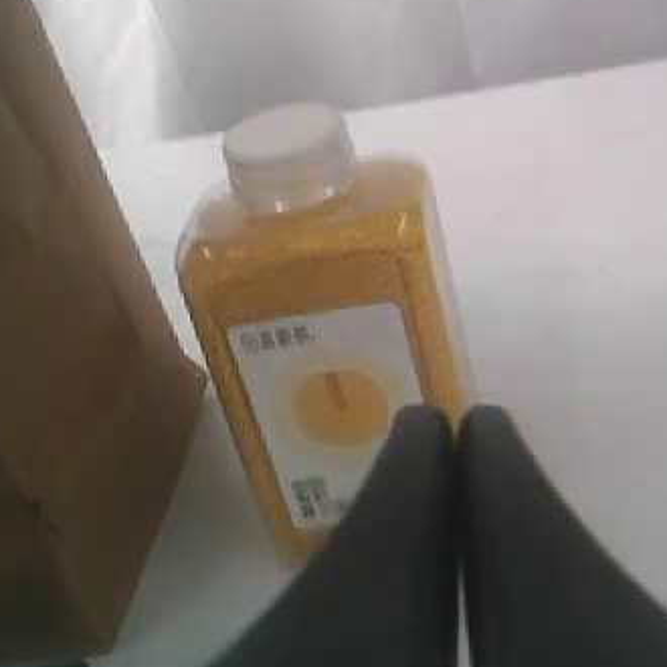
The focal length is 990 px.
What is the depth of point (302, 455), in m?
0.358
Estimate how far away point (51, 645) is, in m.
0.367
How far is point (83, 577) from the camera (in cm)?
36.4
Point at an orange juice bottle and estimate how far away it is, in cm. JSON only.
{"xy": [318, 312], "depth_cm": 32.9}
